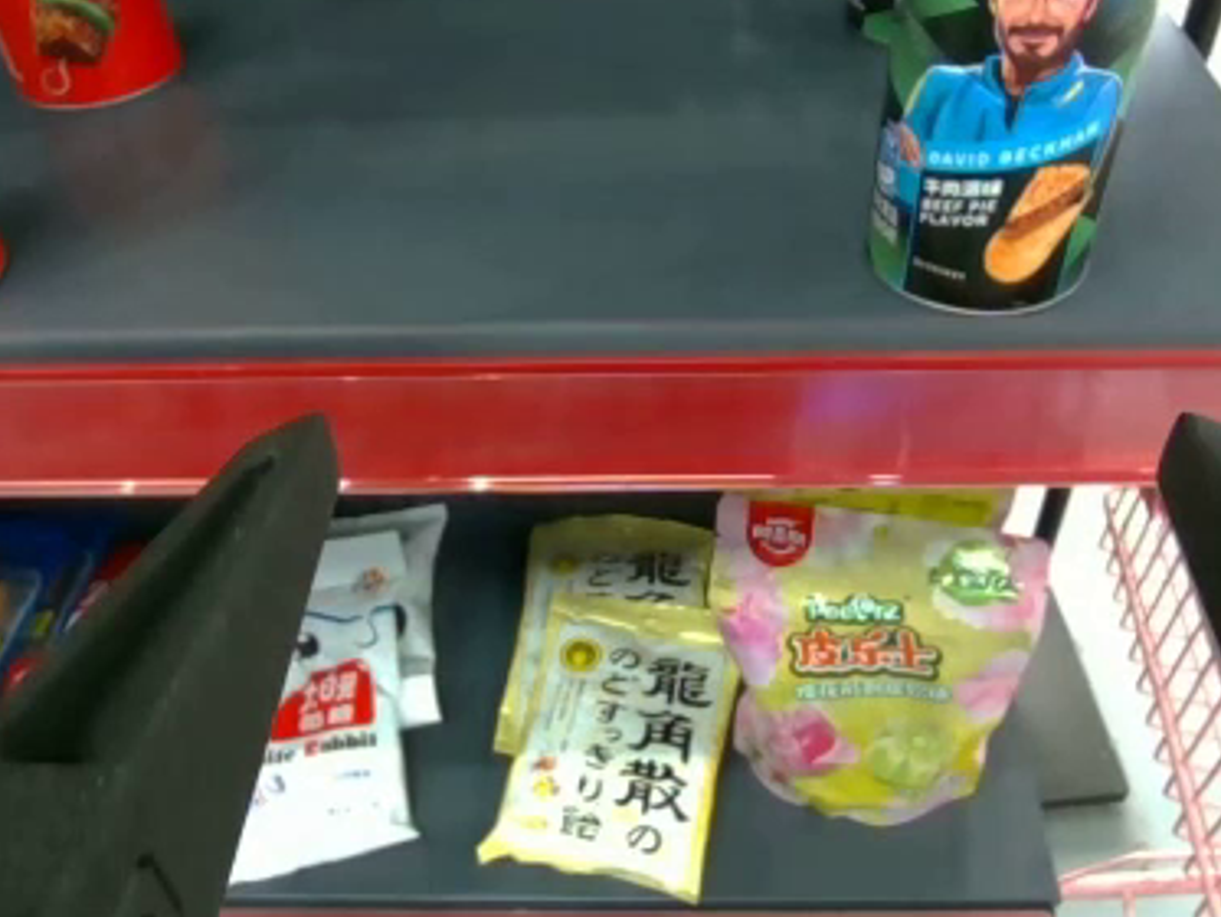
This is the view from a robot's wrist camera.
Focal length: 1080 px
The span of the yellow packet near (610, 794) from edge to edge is 122 mm.
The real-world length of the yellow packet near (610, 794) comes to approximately 186 mm.
